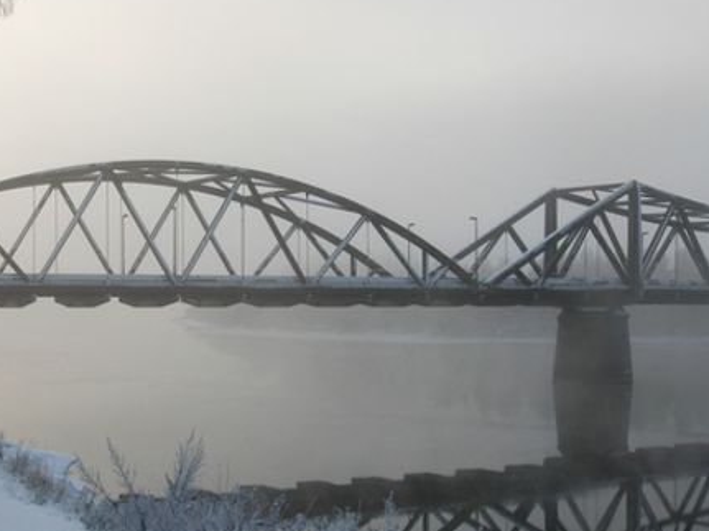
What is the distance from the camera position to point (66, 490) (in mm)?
16847

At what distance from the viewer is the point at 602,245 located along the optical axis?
5357cm

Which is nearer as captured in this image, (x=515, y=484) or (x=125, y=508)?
(x=125, y=508)

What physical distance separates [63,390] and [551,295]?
26.3 metres

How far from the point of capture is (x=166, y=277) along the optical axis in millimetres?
38150

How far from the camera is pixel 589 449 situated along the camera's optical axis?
29.4m

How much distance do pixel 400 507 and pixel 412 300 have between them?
24.4m

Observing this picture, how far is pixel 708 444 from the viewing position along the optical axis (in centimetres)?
3011

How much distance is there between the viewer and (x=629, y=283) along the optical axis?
54.1m

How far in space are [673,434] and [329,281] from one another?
16.3 m

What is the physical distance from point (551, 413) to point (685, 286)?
1937 cm

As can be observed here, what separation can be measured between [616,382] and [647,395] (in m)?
1.99

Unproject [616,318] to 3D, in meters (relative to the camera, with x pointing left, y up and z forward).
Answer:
(-14.39, -2.87, 50.85)

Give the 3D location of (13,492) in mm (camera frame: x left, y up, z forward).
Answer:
(5022, -3420, 15145)

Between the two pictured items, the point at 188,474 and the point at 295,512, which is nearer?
the point at 188,474

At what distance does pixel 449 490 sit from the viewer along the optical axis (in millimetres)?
22385

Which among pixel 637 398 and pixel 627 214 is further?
pixel 627 214

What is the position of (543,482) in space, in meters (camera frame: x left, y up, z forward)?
(-4.83, -5.53, 23.70)

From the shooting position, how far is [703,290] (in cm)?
5355

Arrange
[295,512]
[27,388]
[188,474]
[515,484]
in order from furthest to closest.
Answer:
1. [27,388]
2. [515,484]
3. [295,512]
4. [188,474]

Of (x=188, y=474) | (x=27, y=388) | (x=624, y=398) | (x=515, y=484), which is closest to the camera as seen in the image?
(x=188, y=474)

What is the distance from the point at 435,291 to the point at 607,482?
70.8 feet

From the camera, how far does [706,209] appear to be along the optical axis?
61.6 m
